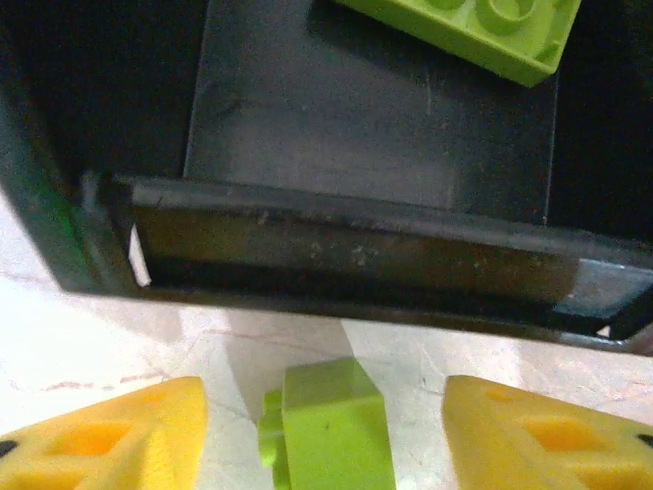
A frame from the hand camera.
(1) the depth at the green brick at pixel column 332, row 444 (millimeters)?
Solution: Depth: 73 millimeters.
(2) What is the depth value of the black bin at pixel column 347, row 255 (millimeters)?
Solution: Estimated at 65 millimeters.
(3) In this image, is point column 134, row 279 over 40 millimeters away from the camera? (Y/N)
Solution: Y
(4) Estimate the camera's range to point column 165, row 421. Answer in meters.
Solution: The camera is 0.071 meters from point column 165, row 421.
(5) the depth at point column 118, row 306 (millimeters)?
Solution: Maybe 101 millimeters.
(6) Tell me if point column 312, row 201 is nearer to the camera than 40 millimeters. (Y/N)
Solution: N
